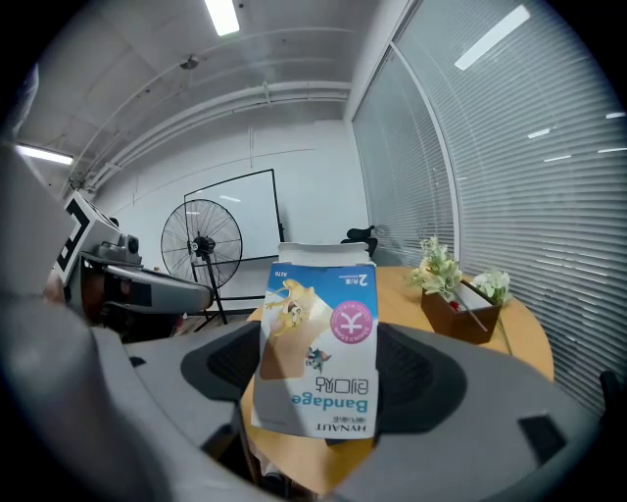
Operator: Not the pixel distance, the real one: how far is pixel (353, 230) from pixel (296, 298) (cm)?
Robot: 155.1cm
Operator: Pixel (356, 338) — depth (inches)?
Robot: 3.2in
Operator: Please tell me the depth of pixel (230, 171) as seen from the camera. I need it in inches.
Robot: 64.8in
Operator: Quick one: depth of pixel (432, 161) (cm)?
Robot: 63.3cm
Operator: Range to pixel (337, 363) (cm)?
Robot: 7.6cm
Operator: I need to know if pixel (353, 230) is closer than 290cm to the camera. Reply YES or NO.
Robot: YES
